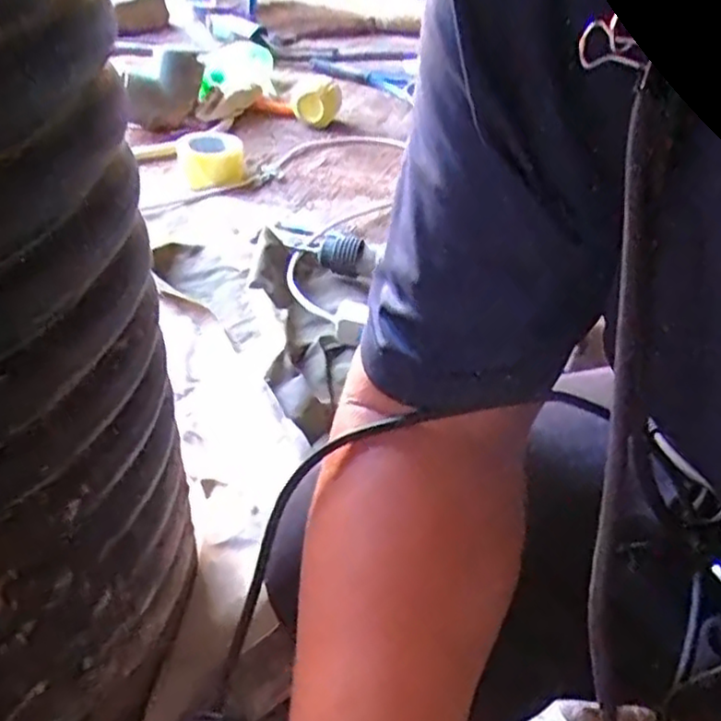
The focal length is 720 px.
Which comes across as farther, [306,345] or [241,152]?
[241,152]

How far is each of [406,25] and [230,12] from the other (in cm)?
42.5

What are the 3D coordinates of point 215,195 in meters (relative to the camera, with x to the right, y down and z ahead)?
(-0.225, -0.257, 1.114)

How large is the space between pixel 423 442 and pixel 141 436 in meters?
0.182

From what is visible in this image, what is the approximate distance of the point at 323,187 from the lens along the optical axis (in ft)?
3.846

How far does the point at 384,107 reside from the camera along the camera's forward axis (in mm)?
1421

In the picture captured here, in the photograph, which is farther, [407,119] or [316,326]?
[407,119]

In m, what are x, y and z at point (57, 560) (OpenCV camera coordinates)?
(-0.156, 0.103, 0.370)

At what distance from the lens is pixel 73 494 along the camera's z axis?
358 millimetres

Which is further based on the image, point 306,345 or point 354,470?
point 306,345

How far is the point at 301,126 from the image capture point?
1.323m

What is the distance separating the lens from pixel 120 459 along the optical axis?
38.9 cm

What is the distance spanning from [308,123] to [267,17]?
1.498 ft

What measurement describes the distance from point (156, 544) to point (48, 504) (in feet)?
0.382

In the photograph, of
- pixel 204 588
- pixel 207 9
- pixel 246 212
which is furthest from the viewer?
pixel 207 9

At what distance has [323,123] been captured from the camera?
1.329m

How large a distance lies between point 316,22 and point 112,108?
4.983 feet

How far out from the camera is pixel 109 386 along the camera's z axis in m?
0.365

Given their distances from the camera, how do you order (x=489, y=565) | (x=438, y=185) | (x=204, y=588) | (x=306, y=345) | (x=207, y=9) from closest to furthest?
(x=438, y=185)
(x=489, y=565)
(x=204, y=588)
(x=306, y=345)
(x=207, y=9)

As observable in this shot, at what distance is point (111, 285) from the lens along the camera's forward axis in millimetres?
353

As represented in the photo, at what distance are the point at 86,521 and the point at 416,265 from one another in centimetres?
22.7

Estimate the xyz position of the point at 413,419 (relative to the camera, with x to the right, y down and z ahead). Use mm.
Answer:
(23, 25, 312)

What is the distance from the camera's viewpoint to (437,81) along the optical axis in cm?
24.9
